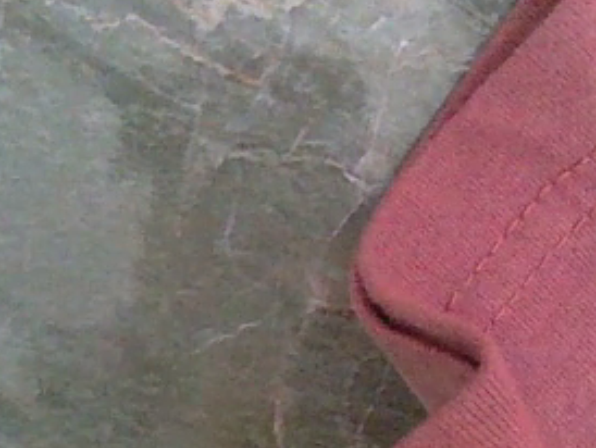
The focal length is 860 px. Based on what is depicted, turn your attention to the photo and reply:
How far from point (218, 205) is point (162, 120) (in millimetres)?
12

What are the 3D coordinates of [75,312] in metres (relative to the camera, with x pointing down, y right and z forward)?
(0.011, -0.027, 0.105)

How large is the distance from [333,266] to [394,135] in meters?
0.02

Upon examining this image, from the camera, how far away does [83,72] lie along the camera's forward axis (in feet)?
0.34

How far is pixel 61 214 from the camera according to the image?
104 millimetres

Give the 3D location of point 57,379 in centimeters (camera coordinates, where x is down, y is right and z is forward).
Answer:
(1.9, -2.9, 10.5)

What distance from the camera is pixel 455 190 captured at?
0.11 meters

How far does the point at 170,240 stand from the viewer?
0.344 feet

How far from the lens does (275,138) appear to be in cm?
10.5

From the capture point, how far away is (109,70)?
10.3cm

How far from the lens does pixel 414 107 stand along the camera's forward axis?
105 mm

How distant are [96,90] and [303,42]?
0.02 m

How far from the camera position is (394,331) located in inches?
4.12

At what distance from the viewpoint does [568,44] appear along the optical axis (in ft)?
0.35

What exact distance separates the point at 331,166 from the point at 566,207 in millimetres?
32

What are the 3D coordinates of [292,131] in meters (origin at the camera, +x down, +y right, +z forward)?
(-0.011, 0.000, 0.105)
